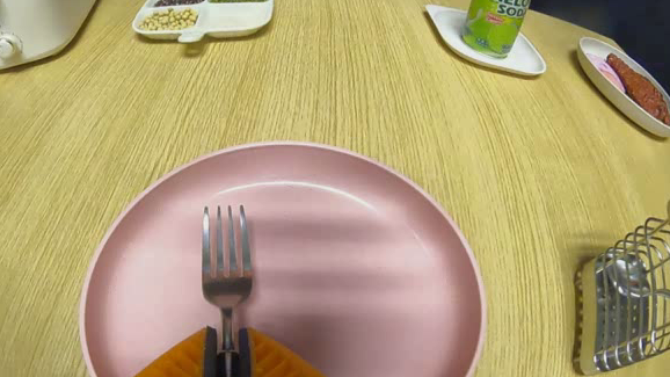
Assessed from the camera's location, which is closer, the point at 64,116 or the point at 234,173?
the point at 234,173

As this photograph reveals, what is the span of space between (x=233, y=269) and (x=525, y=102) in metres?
0.339

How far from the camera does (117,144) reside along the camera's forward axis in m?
0.252

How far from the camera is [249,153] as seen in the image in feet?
0.754

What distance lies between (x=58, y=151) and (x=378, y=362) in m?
0.284

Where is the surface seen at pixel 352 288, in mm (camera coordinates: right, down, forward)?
(12, 62, 204)

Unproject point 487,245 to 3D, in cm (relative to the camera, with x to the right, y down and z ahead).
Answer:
(10.6, 4.3, 24.1)

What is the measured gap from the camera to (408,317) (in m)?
0.196

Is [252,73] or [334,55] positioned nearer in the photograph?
[252,73]

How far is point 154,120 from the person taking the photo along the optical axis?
275 millimetres

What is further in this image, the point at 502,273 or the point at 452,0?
the point at 452,0

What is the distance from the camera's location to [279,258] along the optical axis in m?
0.209

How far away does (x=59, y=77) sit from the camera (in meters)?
0.301

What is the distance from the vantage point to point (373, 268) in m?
0.213

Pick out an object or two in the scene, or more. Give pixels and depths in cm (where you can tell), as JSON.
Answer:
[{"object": "divided snack dish", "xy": [205, 9], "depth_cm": 37.4}, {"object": "steel fork", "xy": [227, 267], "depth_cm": 18.8}, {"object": "wire cutlery holder", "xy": [643, 304]}, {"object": "pink plate", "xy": [359, 234], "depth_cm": 22.6}]

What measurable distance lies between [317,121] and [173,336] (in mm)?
207

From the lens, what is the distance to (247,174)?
234 mm

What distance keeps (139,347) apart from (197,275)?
56 mm
